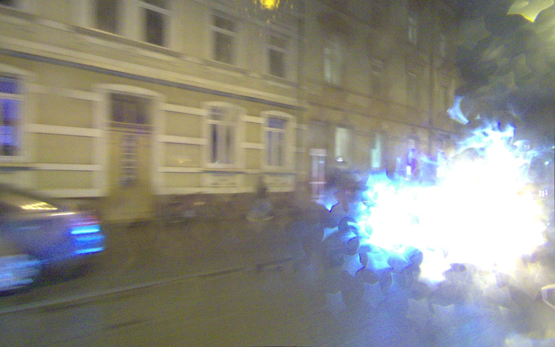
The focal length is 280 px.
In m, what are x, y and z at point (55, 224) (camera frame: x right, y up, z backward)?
(-3.20, -0.68, -4.05)

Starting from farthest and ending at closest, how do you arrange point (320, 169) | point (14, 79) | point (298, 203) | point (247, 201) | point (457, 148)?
point (457, 148), point (320, 169), point (298, 203), point (247, 201), point (14, 79)

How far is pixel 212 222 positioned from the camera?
9.14m

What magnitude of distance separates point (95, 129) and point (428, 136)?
1804 centimetres

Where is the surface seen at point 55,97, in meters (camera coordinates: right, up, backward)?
(-5.88, 1.97, -7.45)

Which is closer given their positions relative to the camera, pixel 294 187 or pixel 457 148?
pixel 294 187

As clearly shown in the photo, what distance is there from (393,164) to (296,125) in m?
7.24

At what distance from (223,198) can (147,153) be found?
2823mm

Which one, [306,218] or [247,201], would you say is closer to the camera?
[306,218]

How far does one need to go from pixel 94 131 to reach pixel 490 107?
25.9 meters

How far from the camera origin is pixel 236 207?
10.4m

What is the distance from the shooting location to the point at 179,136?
9.29m

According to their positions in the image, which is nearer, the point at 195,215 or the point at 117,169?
the point at 117,169

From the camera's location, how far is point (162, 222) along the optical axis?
8778mm

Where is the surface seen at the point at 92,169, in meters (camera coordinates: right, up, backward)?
(-5.18, 0.15, -7.85)

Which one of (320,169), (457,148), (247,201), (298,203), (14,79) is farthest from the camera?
(457,148)

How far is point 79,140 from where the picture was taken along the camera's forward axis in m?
7.74

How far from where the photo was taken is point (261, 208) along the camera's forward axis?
962 centimetres

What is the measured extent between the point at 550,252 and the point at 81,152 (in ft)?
37.3

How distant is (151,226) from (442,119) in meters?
18.9

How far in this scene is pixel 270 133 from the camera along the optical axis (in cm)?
1180

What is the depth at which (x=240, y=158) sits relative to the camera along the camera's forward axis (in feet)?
34.7

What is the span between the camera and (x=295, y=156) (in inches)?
476
